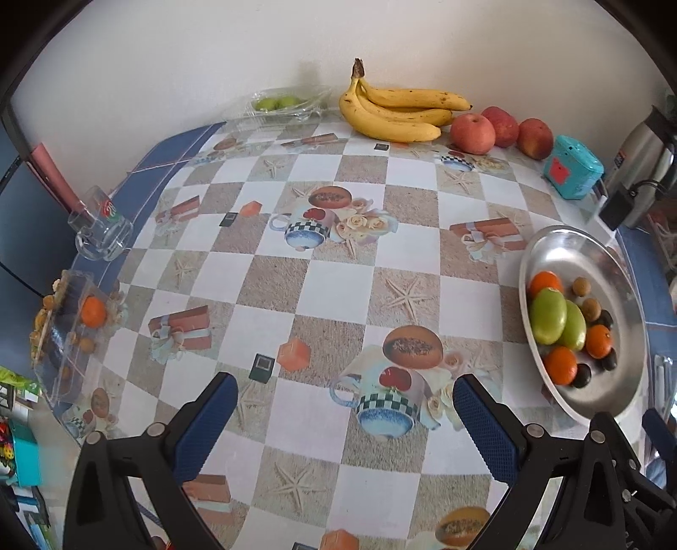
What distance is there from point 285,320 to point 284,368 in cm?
4.6

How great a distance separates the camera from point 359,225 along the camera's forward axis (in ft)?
0.917

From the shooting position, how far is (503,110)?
30.3 centimetres

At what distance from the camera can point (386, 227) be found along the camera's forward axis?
275mm

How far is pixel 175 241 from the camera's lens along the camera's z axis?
0.994 feet

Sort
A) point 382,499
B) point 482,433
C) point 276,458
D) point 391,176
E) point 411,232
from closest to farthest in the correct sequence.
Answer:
point 482,433 < point 382,499 < point 276,458 < point 411,232 < point 391,176

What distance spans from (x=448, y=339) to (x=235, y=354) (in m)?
0.197

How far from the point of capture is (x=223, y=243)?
289mm

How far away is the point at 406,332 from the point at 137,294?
341 mm

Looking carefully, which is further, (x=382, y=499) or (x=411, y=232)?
(x=411, y=232)

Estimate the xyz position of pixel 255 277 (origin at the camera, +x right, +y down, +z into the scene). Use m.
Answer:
(-0.092, -0.022, 0.263)

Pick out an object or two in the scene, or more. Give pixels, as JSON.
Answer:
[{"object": "clear box", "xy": [68, 330]}, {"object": "glass mug", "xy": [102, 233]}]

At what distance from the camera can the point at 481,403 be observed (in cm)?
8.2

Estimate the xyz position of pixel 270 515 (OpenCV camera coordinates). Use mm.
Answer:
(-62, 186, 158)

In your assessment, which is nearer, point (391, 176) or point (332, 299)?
point (332, 299)

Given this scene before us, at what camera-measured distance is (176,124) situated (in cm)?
47.1

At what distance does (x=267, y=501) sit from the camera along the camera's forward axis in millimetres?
165

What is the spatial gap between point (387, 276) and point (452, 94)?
35.0 cm
